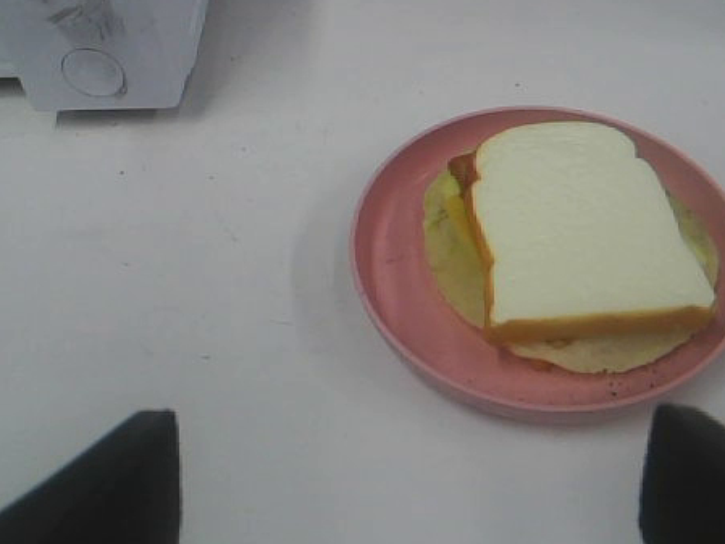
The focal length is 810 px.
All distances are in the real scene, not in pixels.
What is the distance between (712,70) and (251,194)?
33.2 cm

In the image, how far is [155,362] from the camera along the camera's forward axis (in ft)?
1.393

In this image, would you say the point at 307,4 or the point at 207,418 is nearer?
the point at 207,418

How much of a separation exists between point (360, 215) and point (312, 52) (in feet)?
0.630

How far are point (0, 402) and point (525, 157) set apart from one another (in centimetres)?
29.5

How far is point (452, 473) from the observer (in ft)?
1.235

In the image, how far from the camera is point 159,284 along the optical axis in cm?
45.6

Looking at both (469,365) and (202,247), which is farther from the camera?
(202,247)

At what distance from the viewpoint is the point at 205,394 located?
0.411 meters

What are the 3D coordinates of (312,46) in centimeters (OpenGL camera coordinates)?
(-3.6, 16.4, -58.6)

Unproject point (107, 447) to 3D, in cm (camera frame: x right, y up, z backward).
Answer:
(-3.2, -2.2, -10.4)

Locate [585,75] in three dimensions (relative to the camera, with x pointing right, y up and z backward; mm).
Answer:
(156, 138, -554)

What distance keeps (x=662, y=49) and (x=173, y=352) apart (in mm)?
400

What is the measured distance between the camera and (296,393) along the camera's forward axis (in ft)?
1.337

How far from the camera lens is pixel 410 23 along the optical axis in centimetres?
59.9

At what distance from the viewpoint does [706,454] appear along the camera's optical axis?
98 millimetres

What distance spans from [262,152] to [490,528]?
10.87 inches

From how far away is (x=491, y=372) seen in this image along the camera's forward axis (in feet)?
1.322

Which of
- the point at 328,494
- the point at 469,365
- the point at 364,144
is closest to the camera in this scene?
the point at 328,494

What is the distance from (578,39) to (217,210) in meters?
0.293

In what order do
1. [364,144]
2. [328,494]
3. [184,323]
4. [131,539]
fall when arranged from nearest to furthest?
1. [131,539]
2. [328,494]
3. [184,323]
4. [364,144]

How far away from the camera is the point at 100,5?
0.462 m

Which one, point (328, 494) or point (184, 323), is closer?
point (328, 494)
